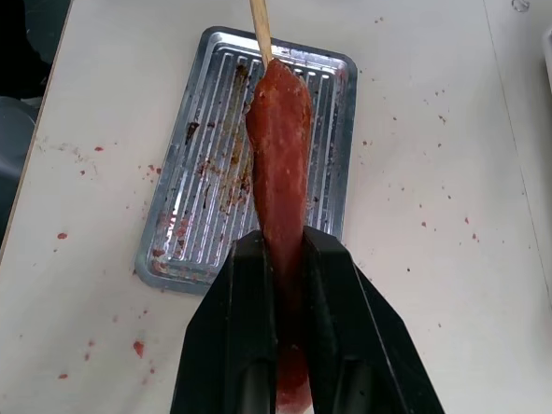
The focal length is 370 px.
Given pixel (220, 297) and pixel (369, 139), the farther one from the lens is pixel (369, 139).
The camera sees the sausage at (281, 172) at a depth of 0.088m.
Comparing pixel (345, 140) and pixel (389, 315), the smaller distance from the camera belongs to pixel (389, 315).
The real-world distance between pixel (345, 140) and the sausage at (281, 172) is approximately 0.216m.
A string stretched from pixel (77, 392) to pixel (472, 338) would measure 0.263m.
